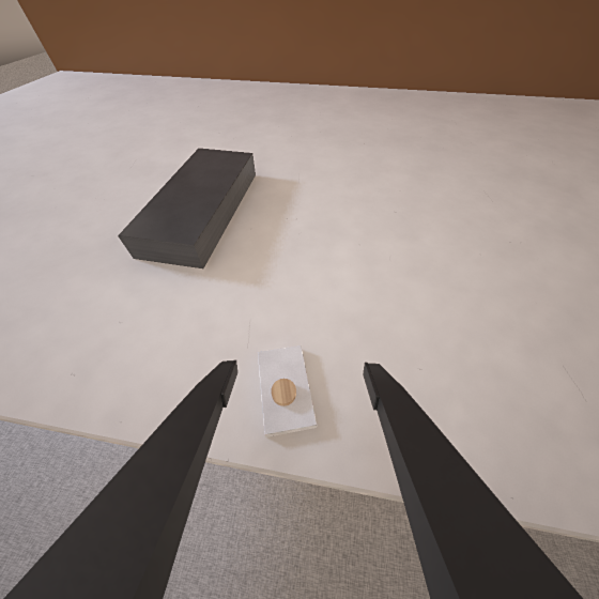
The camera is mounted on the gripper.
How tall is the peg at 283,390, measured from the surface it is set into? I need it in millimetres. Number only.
7
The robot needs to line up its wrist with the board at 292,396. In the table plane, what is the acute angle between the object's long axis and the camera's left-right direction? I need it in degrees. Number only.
80
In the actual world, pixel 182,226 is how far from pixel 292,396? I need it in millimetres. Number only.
220
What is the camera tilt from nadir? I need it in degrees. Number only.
37
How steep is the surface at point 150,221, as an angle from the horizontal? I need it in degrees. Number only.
0
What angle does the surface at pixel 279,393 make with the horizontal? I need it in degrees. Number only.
1
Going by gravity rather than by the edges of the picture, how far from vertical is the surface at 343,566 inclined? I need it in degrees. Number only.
90
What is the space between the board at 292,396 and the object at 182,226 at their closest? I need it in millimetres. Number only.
130
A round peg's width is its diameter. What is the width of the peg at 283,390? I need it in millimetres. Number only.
20
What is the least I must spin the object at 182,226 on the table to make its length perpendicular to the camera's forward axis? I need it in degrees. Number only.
79
